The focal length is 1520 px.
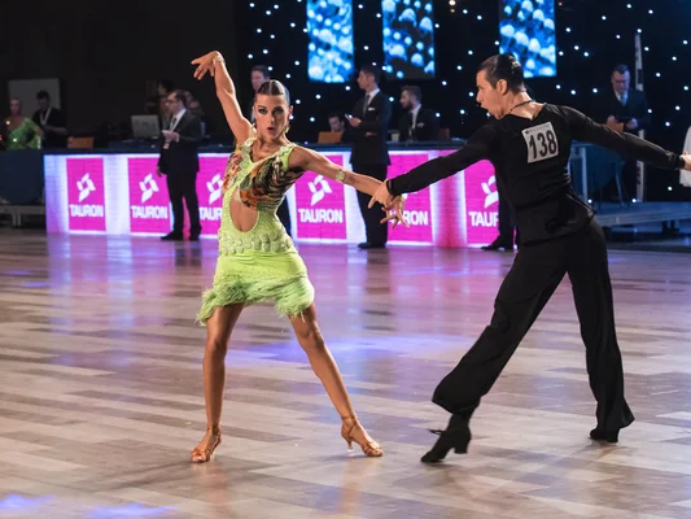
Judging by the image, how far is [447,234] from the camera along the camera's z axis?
16.8 m

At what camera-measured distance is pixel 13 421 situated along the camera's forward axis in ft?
24.2

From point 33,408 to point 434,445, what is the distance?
2.51 meters

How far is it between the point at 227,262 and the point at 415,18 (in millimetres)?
16351

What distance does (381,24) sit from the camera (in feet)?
73.9

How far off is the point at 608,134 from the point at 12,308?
7.21 meters

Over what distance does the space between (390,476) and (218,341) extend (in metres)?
0.96

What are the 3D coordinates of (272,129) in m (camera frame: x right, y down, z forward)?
(-0.30, -0.53, 6.22)

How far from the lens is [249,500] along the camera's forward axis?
5.57 m

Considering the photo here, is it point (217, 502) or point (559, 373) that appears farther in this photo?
point (559, 373)

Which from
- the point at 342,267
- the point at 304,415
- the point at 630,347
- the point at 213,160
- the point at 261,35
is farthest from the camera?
the point at 261,35

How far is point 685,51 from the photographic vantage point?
63.9ft

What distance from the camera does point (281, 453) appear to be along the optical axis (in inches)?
252

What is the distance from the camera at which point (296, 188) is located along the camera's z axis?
18061 millimetres

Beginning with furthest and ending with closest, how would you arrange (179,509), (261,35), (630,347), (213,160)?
(261,35), (213,160), (630,347), (179,509)

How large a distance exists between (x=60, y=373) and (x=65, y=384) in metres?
0.45

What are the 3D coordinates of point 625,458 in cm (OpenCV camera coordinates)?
(112, 80, 609)

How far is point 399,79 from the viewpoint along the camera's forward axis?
22.5 metres

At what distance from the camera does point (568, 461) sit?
607cm

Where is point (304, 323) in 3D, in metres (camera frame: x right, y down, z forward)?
(-0.17, 0.26, 6.26)

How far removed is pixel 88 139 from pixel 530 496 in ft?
55.4

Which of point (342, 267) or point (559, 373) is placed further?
point (342, 267)

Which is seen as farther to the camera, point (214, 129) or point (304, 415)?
point (214, 129)
